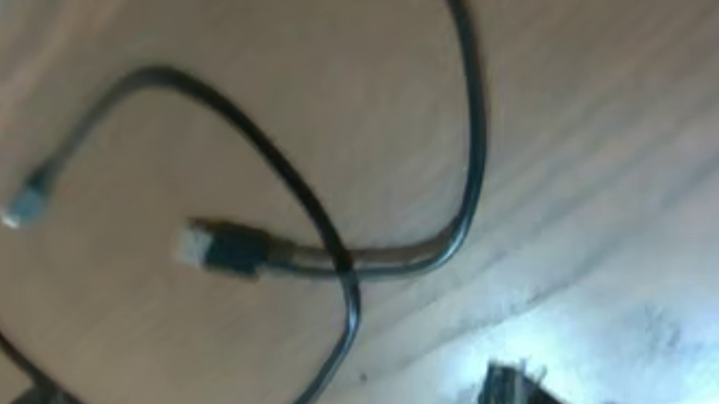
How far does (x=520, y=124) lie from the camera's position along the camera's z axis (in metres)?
0.213

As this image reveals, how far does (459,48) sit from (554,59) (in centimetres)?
2.6

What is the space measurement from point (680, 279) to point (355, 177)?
98mm

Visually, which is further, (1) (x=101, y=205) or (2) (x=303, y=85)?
(1) (x=101, y=205)

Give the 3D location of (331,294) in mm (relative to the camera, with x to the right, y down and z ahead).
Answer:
(-11, 32, 250)

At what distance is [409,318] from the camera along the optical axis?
24.3cm

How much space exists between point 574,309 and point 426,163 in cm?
6.2

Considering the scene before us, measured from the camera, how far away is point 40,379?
0.312m

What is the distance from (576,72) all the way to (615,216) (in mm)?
42

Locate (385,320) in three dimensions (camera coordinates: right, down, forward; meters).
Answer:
(0.008, 0.040, 0.246)

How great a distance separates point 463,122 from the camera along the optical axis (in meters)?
0.218

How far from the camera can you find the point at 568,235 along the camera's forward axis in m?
0.219

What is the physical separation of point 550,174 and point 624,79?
0.108ft

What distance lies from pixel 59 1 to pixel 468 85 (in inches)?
6.04

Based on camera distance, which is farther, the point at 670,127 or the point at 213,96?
the point at 213,96

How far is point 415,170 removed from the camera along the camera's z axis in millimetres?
227

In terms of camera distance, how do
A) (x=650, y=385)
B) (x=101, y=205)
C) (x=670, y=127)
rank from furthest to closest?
(x=101, y=205)
(x=650, y=385)
(x=670, y=127)

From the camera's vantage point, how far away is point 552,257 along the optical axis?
0.222 meters

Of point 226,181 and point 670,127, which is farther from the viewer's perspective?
point 226,181

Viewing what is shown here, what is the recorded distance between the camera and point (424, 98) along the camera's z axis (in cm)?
22.0

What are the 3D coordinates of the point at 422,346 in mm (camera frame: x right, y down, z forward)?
(20, 49, 244)

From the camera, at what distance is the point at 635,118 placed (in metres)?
0.204

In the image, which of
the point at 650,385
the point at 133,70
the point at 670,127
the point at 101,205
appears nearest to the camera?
the point at 670,127
